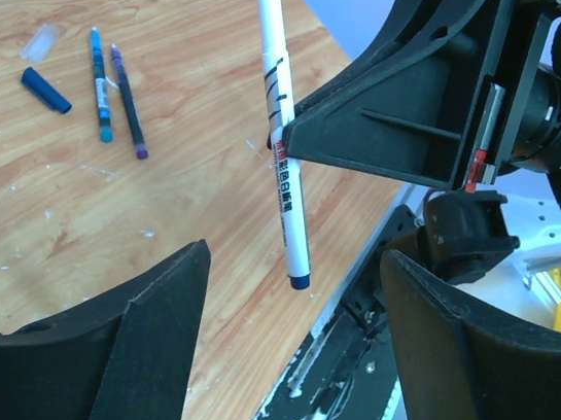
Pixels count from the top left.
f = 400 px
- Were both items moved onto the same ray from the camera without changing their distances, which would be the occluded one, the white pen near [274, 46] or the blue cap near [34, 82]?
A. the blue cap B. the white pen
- A.
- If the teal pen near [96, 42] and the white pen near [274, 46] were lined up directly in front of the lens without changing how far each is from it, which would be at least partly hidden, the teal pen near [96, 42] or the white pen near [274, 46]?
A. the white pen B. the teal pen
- B.
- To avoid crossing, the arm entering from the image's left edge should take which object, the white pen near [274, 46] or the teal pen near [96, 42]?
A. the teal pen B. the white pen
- A.
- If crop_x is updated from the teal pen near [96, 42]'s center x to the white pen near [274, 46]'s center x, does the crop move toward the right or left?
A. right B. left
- A.
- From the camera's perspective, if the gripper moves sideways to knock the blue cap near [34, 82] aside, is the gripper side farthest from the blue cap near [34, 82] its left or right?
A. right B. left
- A.
